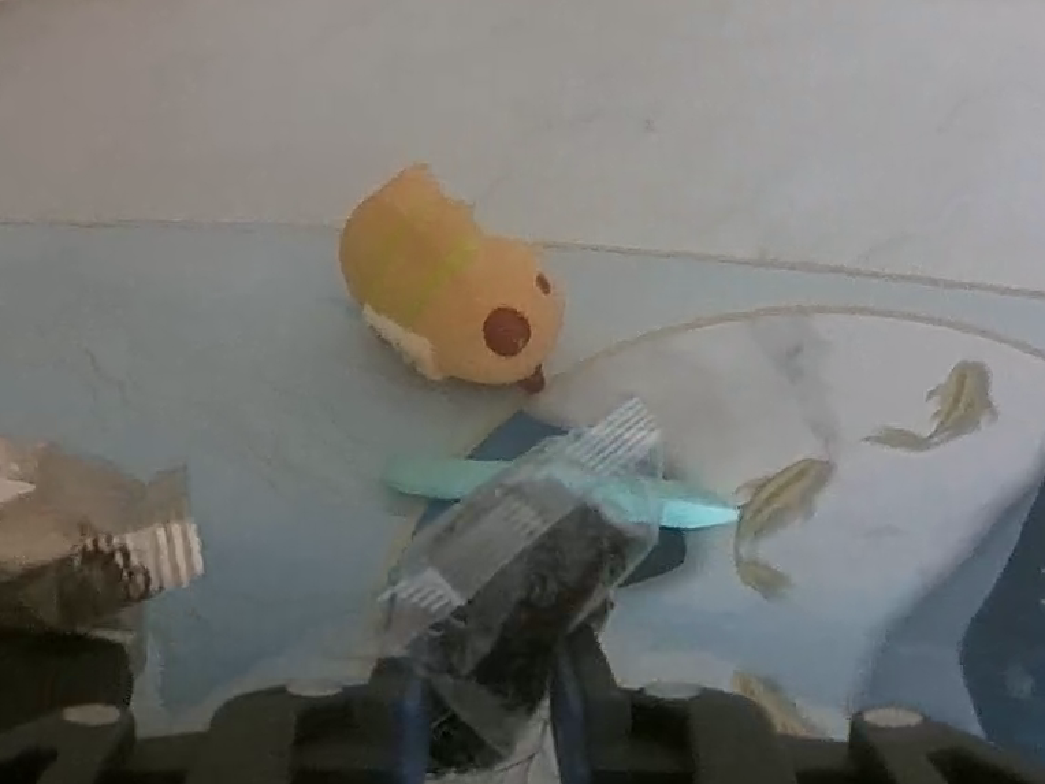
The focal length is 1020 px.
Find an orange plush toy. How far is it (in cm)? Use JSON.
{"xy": [467, 303], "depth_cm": 28.2}
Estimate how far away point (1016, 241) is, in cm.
33.8
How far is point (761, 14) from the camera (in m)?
0.497
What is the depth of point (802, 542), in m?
0.256
